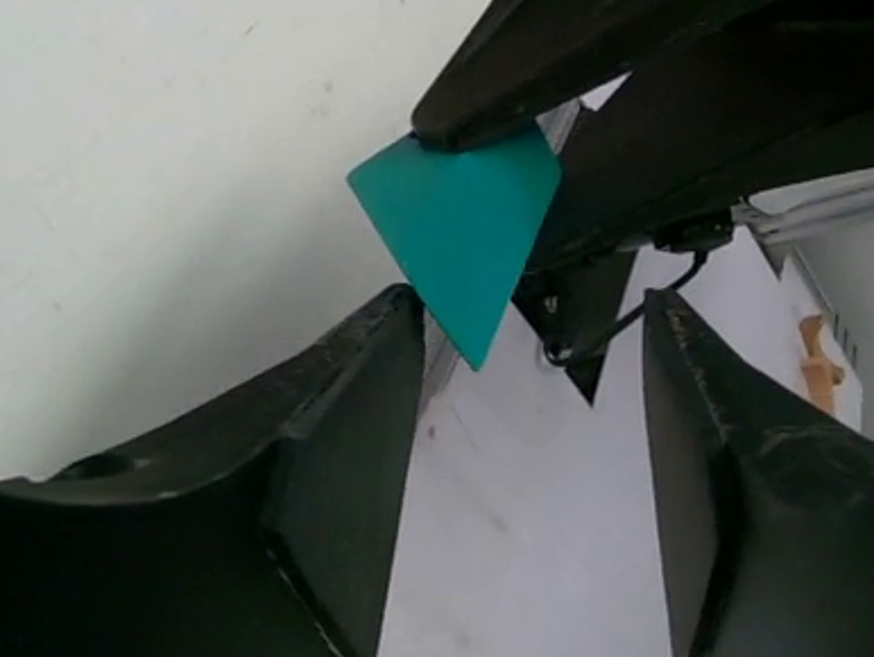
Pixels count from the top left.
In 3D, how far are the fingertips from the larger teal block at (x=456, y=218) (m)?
around 0.020 m
